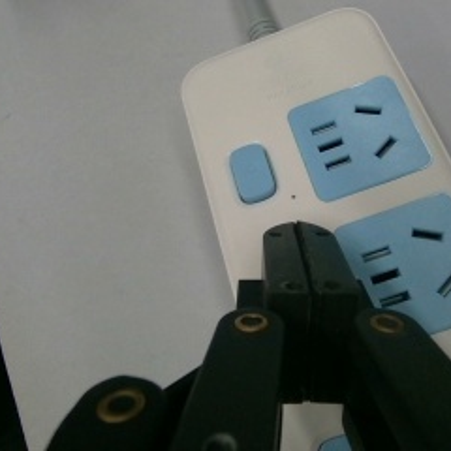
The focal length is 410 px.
[request] Looking at this photo, what's the depth of the blue switch button at 252,173? A rough figure will do. Write numbers in words.
[reply] twelve centimetres
